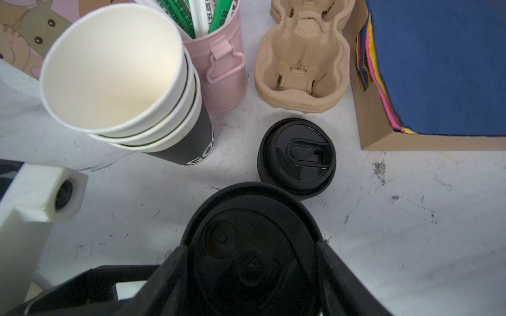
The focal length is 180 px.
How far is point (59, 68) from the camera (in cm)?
10.9
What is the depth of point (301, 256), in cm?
9.0
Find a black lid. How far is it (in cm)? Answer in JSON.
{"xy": [296, 162], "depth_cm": 18.6}
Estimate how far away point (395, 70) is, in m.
0.199
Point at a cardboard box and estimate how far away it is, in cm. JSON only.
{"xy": [378, 136], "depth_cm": 20.0}
